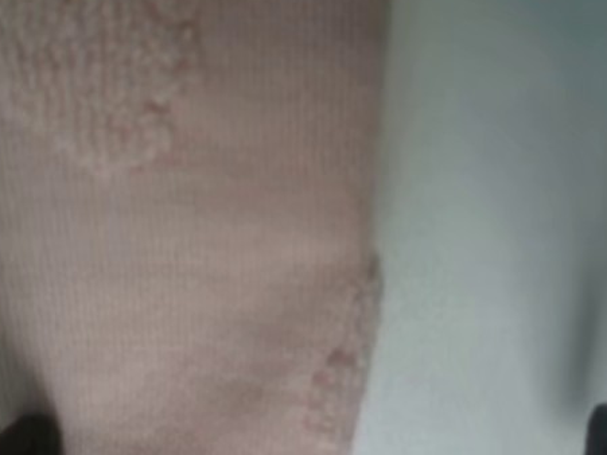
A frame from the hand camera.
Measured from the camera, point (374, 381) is 12 centimetres away.
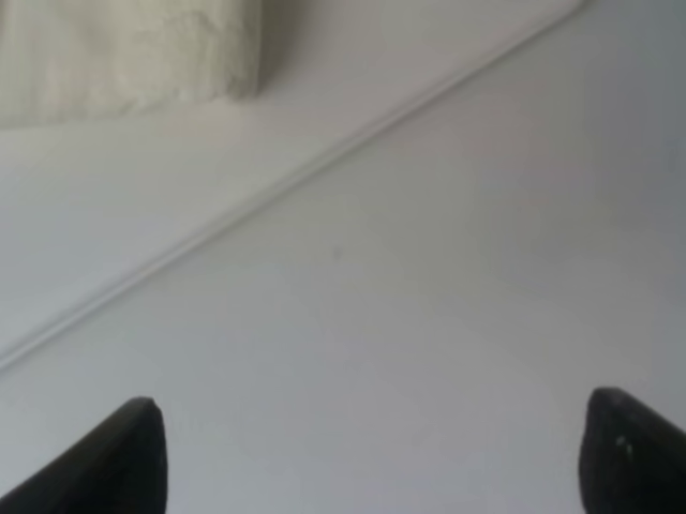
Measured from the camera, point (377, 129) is 29 centimetres away.
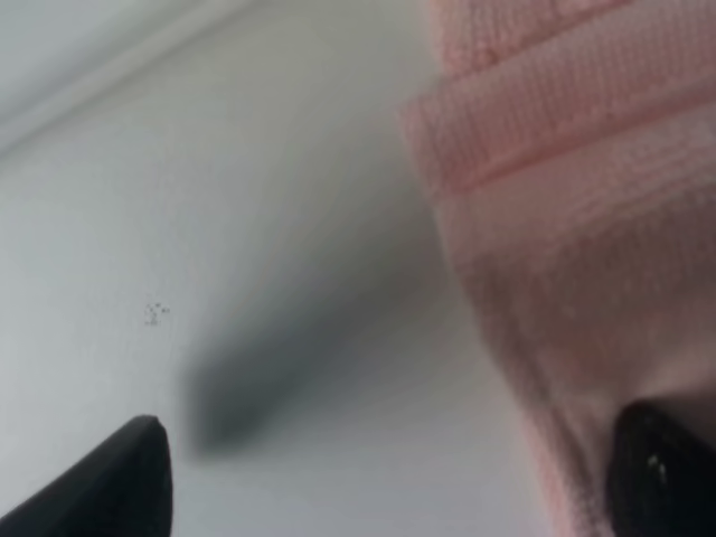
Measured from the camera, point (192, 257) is 12 centimetres away.
